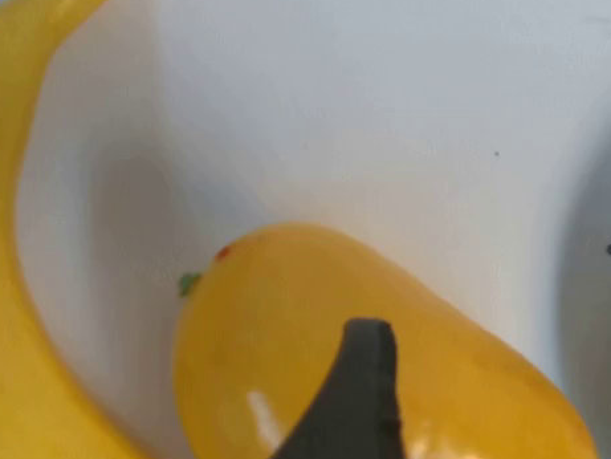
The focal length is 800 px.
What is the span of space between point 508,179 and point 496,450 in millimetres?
104

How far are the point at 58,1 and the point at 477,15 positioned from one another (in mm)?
115

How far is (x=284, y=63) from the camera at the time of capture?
0.218m

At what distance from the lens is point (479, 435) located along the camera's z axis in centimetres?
14.7

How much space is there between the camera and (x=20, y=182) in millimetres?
203

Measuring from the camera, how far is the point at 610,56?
0.233 metres

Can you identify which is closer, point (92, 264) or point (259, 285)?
point (259, 285)

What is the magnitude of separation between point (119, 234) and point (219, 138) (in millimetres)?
35

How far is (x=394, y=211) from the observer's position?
0.752 feet

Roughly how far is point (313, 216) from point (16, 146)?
0.258ft

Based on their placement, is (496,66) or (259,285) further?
(496,66)

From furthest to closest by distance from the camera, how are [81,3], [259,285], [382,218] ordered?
[382,218] > [81,3] > [259,285]

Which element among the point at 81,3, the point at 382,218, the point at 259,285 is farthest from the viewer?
the point at 382,218

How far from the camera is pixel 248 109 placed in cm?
21.3

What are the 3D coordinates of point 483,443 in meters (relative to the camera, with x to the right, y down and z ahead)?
(0.032, 0.039, 0.147)

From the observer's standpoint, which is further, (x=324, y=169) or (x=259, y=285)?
(x=324, y=169)

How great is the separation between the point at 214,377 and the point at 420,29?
121 mm

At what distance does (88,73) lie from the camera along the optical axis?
0.661ft

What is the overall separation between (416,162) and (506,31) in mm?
47

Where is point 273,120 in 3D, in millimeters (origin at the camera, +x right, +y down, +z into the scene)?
(-9, -29, 216)

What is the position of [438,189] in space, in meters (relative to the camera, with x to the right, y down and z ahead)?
(0.038, -0.012, 0.231)

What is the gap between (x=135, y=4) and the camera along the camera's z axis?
20.6 cm

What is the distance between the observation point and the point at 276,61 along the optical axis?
21.7cm
